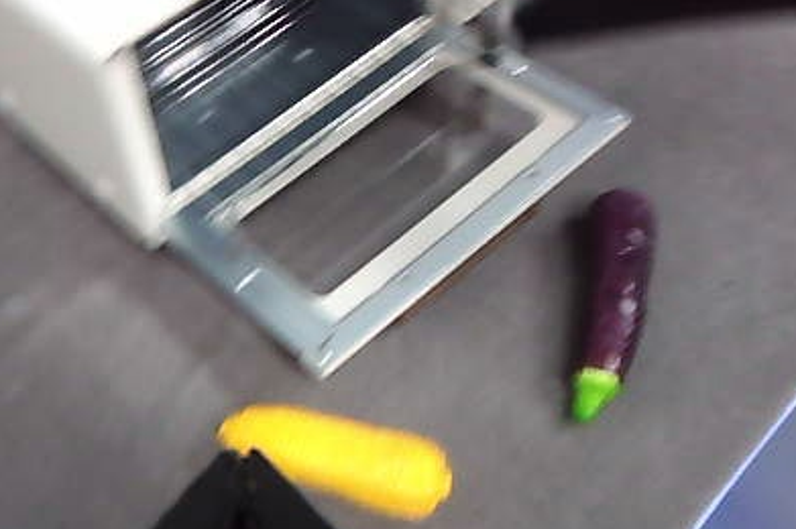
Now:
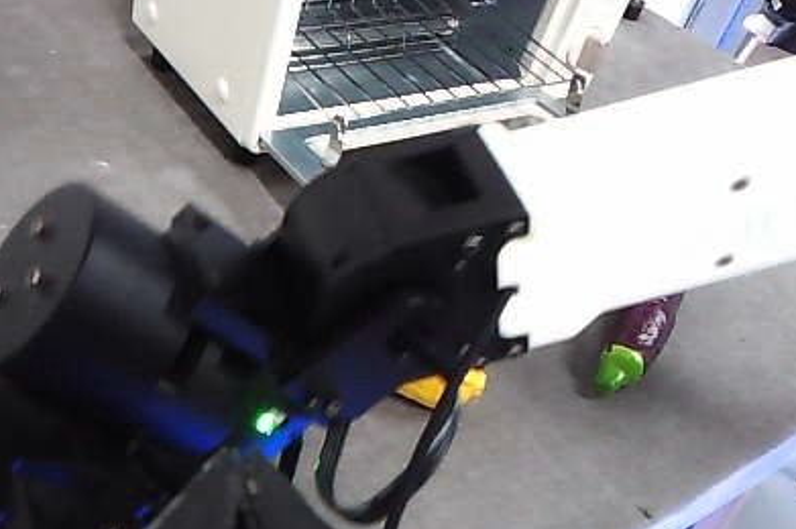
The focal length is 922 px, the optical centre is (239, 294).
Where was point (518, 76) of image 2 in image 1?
[426, 14]
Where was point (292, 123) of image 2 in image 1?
[188, 196]
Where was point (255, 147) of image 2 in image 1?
[160, 239]
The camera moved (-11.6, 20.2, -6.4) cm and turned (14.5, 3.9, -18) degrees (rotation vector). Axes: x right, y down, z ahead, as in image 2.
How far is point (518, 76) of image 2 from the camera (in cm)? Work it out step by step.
Same point in image 1: (426, 14)
Lens distortion: small
Corrected for the turn = (426, 14) rotated by (-14.5, -3.9, 18) degrees = (395, 311)
Parallax in y = 311 - 76 = 235 px
Pixels from centre = 311 - 294 = 17 px
Depth = (focal length * move down - pixels from centre * move ahead) / parallax = (922 * 20.2 - 17 * (-6.4)) / 235 = (18624.4 - (-108.8)) / 235 = 18733.2 / 235 = 79.7 cm
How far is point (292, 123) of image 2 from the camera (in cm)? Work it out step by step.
Same point in image 1: (188, 196)
Lens distortion: small
Corrected for the turn = (188, 196) rotated by (-14.5, -3.9, 18) degrees = (122, 406)
Parallax in y = 406 - 123 = 283 px
Pixels from centre = 406 - 294 = 112 px
Depth = (focal length * move down - pixels from centre * move ahead) / parallax = (922 * 20.2 - 112 * (-6.4)) / 283 = (18624.4 - (-716.8)) / 283 = 19341.2 / 283 = 68.3 cm
